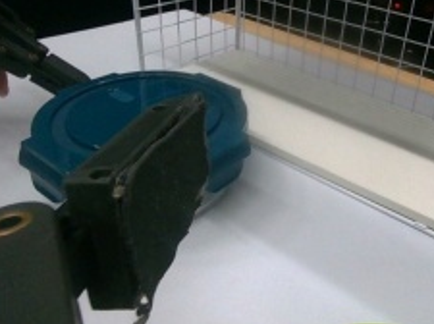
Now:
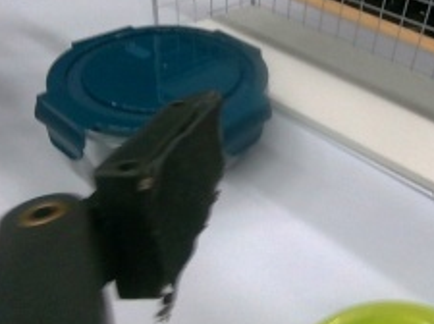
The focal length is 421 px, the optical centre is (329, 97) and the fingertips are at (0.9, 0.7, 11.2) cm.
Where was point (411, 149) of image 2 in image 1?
[391, 180]
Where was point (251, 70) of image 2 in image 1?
[231, 109]
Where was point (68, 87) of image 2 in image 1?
[52, 133]
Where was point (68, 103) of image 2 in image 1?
[52, 147]
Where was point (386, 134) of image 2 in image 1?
[366, 166]
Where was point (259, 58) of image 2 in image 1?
[239, 97]
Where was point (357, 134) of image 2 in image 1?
[337, 167]
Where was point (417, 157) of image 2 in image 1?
[397, 187]
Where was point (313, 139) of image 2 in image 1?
[294, 175]
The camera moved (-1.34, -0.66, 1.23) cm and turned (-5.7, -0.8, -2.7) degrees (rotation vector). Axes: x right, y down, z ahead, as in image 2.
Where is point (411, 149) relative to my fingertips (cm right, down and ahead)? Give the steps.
Match in image 1: (391, 180)
Lens distortion: small
With the camera's turn undone = (391, 180) rotated by (5.7, 0.8, 2.7) degrees = (393, 140)
Parallax in x = 393 - 411 = -18 px
Pixels from centre = 393 - 329 = 64 px
Depth = (focal length * move right - pixels from centre * move ahead) / parallax = (421 * (-1.34) - 64 * 1.23) / (-18) = (-564.14 - 78.72) / (-18) = -642.86 / (-18) = 35.7 cm
Right of the camera = (x - centre x) * depth / focal length = (411 - 329) * 35.7 / 421 = 7.0 cm
Down from the camera = (y - centre y) * depth / focal length = (149 - 97) * 35.7 / 421 = 4.4 cm
From the fingertips = (right, down, depth) - fingertips = (7.0, 4.4, 35.7) - (0.9, 0.7, 11.2) = (6.1, 3.7, 24.5) cm
Between the fingers? no
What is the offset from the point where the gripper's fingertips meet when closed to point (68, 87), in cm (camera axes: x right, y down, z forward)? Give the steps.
Match in image 1: (52, 133)
Lens distortion: small
With the camera's turn undone = (52, 133) rotated by (5.7, 0.8, 2.7) degrees = (60, 78)
Parallax in y = 78 - 87 = -9 px, too small to triangulate
Estimated depth: about 26.6 cm
Right of the camera = (x - centre x) * depth / focal length = (68 - 329) * 26.6 / 421 = -16.5 cm
Down from the camera = (y - centre y) * depth / focal length = (87 - 97) * 26.6 / 421 = -0.6 cm
From the fingertips = (right, down, depth) - fingertips = (-16.5, -0.6, 26.6) - (0.9, 0.7, 11.2) = (-17.4, -1.3, 15.4) cm
Between the fingers? no
